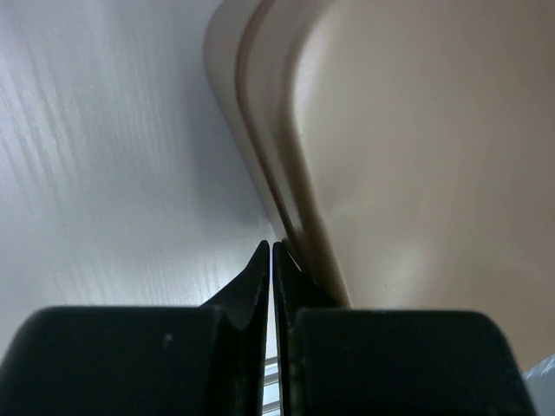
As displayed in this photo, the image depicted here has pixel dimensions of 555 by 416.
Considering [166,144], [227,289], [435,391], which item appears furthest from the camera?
[166,144]

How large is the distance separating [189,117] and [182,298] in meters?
0.084

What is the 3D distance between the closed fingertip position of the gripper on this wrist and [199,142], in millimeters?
55

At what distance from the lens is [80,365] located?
1.21 inches

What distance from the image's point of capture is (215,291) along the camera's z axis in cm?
16.3

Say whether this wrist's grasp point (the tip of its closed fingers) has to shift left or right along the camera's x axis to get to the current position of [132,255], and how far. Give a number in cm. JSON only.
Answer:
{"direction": "left", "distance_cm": 5.7}

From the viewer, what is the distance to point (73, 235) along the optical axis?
129 millimetres

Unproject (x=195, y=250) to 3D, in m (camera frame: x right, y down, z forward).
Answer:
(-0.036, 0.018, 0.149)

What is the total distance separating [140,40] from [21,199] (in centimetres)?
6.9

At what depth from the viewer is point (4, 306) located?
13.3 cm

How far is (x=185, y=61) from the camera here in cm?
11.3

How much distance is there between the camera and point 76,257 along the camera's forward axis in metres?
0.133

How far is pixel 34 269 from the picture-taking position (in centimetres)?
13.0

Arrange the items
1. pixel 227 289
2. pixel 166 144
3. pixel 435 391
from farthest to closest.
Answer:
pixel 166 144, pixel 227 289, pixel 435 391

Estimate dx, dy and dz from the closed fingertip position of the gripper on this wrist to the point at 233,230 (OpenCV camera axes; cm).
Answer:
(-1.6, -0.9, 0.1)

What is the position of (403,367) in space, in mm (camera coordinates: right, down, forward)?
(11, 14, 31)

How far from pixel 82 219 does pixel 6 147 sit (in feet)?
0.109

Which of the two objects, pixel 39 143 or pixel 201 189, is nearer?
pixel 39 143

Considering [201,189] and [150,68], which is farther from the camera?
[201,189]

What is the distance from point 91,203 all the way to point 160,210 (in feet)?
0.081

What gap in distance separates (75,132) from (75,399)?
0.348 feet

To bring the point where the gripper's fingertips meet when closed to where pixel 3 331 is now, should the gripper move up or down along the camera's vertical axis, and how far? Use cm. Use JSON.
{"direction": "down", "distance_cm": 3.2}

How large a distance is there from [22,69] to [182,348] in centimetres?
11.1

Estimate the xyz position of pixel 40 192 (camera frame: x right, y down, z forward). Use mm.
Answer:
(-83, -6, 118)

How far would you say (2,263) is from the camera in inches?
4.93

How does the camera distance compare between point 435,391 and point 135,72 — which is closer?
point 435,391

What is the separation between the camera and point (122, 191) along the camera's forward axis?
5.00 inches
